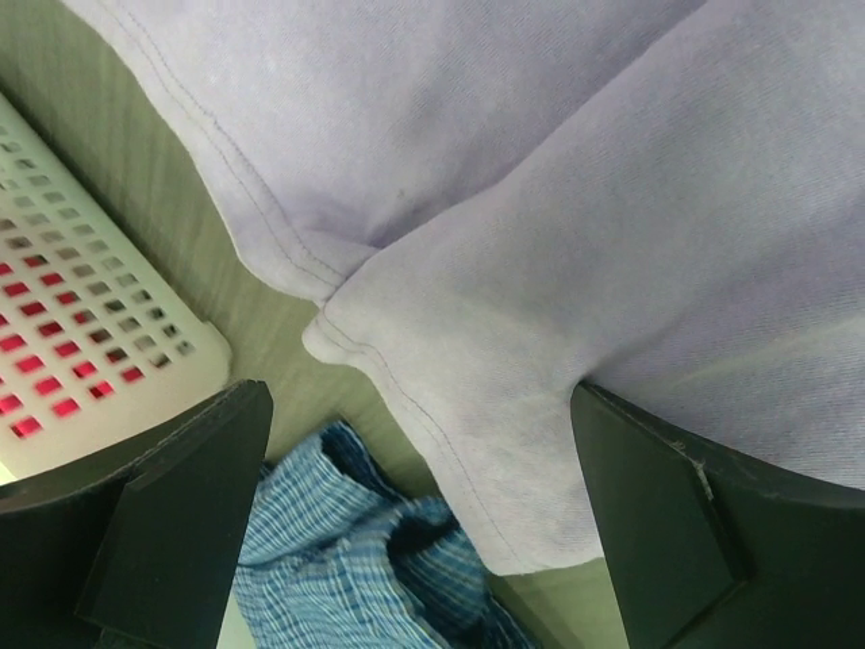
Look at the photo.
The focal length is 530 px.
Please report the distance between the fingertips and the blue checked cloth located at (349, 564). Tell me briefly.

Distance is 11.4 centimetres.

